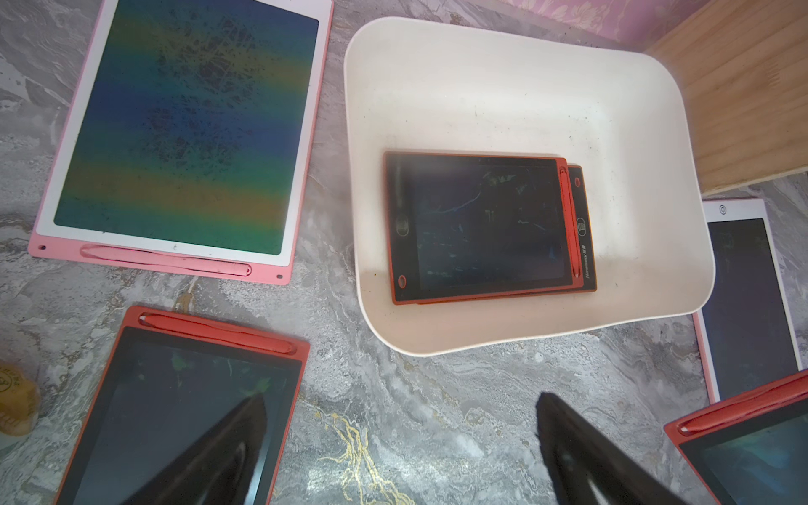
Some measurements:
If the gripper closed right now aiming at the stylus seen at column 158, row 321, on which side of the stylus, from the camera's view, would the gripper close, right or left? -> Right.
Would a line sliding down from the top of the photo reach the stylus before the pink-framed tablet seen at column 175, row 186? -> No.
Would an arrow drawn from the gripper pointing toward the stylus aim to the right or left? -> Left.
If you push the pink-framed tablet sideways from its right side, as seen from the camera, does it move toward the gripper or away from the gripper? -> Away from the gripper.
